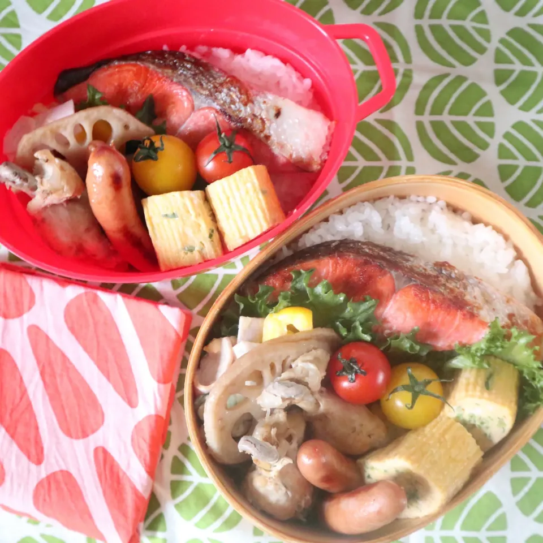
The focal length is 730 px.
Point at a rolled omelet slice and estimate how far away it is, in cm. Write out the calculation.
Location: (426, 464)
Endpoints: (368, 483), (477, 445)
Span in pixels = sqrt((477 - 368)^2 + (483 - 445)^2) = 115 px
Physical span ≈ 4.4 cm
Distance = focal length * physical span / span in pixels = 730 * 4.4 / 115 = 27.9 cm
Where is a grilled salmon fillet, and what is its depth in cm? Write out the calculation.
Location: (203, 91)
Endpoints: (63, 71), (330, 137)
Span in pixels = sqrt((330 - 63)^2 + (137 - 71)^2) = 275 px
Physical span ≈ 11.9 cm
Distance = focal length * physical span / span in pixels = 730 * 11.9 / 275 = 31.6 cm
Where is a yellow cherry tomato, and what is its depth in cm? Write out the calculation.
Location: (412, 396)
Endpoints: (403, 427), (422, 363)
Span in pixels = sqrt((422 - 403)^2 + (427 - 363)^2) = 67 px
Physical span ≈ 2.7 cm
Distance = focal length * physical span / span in pixels = 730 * 2.7 / 67 = 29.4 cm
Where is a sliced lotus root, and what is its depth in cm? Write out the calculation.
Location: (81, 135)
Endpoints: (17, 151), (142, 123)
Span in pixels = sqrt((142 - 17)^2 + (151 - 123)^2) = 128 px
Physical span ≈ 5.3 cm
Distance = focal length * physical span / span in pixels = 730 * 5.3 / 128 = 30.2 cm
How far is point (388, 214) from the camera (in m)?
0.316
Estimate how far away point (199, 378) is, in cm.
29.9
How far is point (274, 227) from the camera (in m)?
0.291
